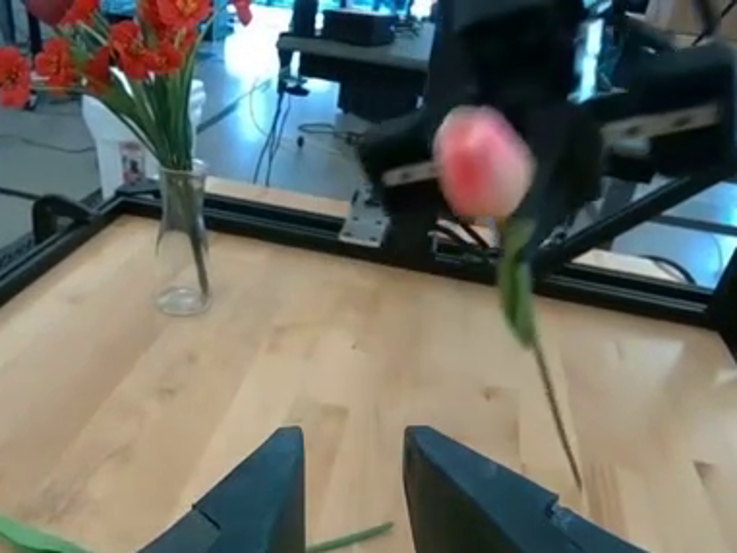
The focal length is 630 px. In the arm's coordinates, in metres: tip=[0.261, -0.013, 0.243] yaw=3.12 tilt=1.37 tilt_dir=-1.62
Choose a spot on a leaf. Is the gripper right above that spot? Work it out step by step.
Leaf: pixel (28, 538)
Spot straight below the gripper: below the image
Gap right in the image ≈ -0.144 m
Gap up in the image ≈ 0.182 m
Image right, in the arm's axes = (cos(yaw), sin(yaw)) = (cos(3.12), sin(3.12)) = (-1.000, 0.022)
Image up, in the arm's axes = (-sin(yaw), cos(yaw)) = (-0.022, -1.000)
Move = gap right * image right + gap up * image up = -0.144 * (-1.000, 0.022) + 0.182 * (-0.022, -1.000) = (0.140, -0.185) m
Goal = tip + move = (0.261, -0.013) + (0.140, -0.185) = (0.401, -0.198) m
Distance to move = sqrt(0.140^2 + (-0.185)^2) = 0.232 m
Lined up (within 0.02 m)? 0.232 >= 0.02, so no
